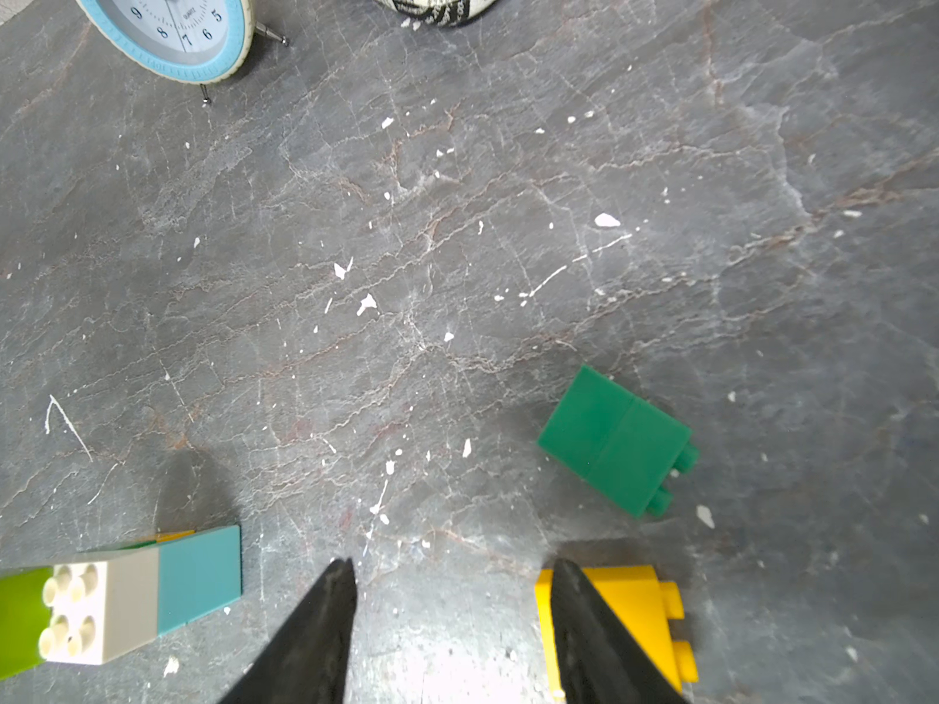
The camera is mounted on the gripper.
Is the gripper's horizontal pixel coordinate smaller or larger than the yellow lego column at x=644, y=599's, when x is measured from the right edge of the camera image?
larger
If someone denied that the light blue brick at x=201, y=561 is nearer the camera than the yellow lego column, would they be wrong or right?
right
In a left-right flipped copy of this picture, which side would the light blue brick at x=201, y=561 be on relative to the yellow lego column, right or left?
right
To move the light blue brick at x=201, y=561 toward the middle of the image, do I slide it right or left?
right
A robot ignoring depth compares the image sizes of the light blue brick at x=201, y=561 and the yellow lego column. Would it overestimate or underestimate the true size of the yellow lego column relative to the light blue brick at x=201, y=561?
overestimate
